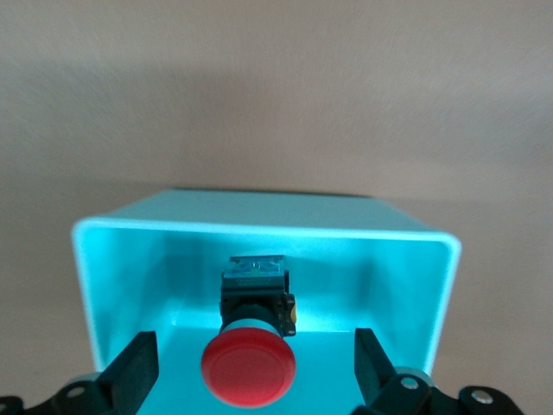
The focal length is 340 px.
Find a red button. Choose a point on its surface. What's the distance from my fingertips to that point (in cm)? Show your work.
Where the fingertips would meet: at (258, 337), depth ≈ 16.4 cm
Red button: at (248, 363), depth ≈ 12.9 cm
Ahead = object depth − fingertip depth = 12.9 − 16.4 = -3.5 cm
Right of the fingertips ≈ -0.2 cm
Down from the fingertips ≈ -0.3 cm
Total distance = √(ahead² + right² + down²) = √((-3.5)² + (-0.2)² + (-0.3)²) = 3.5 cm
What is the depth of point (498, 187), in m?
0.192
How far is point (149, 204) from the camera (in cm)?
15.3
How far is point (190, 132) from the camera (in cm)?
18.1
